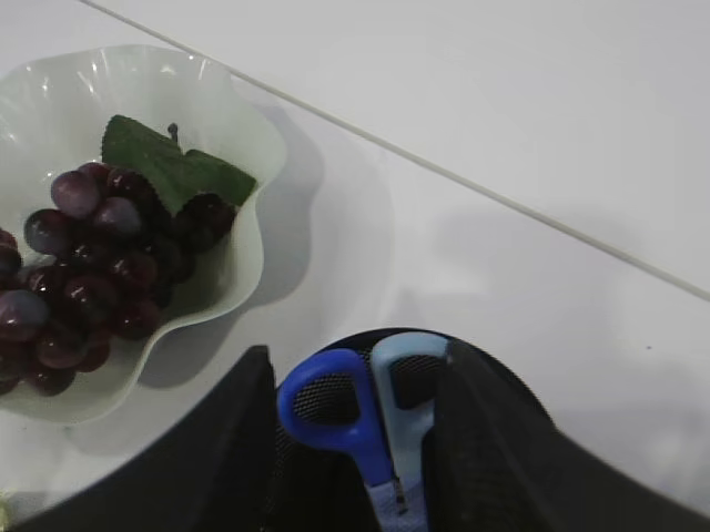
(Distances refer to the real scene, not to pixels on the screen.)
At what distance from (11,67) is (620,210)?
44.6 centimetres

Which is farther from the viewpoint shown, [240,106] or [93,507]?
[240,106]

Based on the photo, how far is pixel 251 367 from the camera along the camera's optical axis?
0.339 feet

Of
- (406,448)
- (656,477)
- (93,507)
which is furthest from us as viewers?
(656,477)

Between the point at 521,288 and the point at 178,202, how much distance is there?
0.168 meters

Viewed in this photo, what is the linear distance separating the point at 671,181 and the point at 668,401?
11.9 centimetres

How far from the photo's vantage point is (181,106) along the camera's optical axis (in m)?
0.313

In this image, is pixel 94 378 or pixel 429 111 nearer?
pixel 94 378

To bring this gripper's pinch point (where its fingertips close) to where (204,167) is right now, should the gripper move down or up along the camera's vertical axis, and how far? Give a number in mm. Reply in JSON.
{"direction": "up", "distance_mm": 63}

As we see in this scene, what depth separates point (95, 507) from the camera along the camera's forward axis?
0.063 m

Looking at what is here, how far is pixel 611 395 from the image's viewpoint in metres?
0.240

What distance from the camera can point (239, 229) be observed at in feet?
0.844

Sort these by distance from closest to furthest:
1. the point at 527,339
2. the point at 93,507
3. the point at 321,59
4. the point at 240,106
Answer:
the point at 93,507
the point at 527,339
the point at 240,106
the point at 321,59

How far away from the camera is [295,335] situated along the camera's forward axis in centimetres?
27.6

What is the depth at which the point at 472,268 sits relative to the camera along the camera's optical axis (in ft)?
0.921

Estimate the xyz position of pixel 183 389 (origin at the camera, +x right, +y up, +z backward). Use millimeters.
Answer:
(-86, -71, -270)

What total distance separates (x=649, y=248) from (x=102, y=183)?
26.2 cm

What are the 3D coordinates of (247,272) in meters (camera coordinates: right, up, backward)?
(-0.050, -0.012, -0.247)

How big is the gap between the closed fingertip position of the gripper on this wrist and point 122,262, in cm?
13.8

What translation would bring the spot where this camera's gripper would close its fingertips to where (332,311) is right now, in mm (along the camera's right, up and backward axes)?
(-12, -9, -159)

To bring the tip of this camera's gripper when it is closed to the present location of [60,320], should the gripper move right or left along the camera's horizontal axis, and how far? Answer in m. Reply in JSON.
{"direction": "left", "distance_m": 0.109}

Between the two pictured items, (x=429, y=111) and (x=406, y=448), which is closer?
(x=406, y=448)

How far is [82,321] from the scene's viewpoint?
0.210 m

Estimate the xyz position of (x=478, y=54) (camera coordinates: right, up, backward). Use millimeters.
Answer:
(79, 125, -358)

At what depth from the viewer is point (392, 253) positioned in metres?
0.292

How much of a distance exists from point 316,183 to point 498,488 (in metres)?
0.259

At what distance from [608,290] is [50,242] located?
0.817 feet
